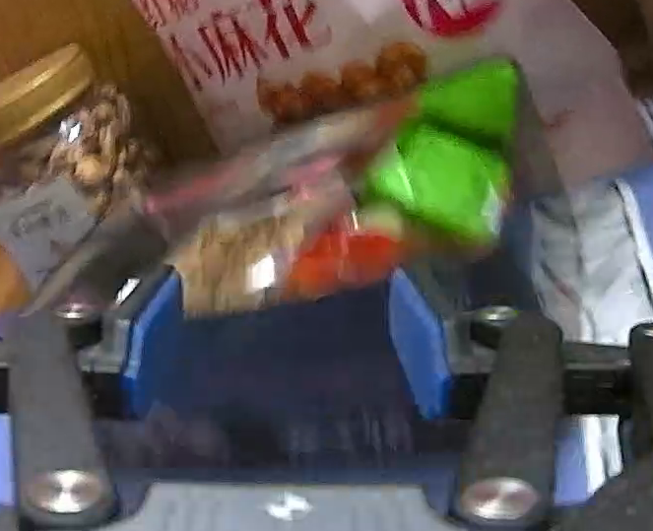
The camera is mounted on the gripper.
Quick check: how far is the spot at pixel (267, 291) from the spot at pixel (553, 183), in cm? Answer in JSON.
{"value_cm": 13.7}

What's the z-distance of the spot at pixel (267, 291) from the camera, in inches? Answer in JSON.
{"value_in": 8.9}

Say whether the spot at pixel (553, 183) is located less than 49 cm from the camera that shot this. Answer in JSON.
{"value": true}

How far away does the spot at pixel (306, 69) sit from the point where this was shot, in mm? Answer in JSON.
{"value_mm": 319}

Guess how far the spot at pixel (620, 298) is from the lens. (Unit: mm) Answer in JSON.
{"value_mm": 264}

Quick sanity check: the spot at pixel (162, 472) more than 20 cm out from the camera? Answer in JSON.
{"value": true}

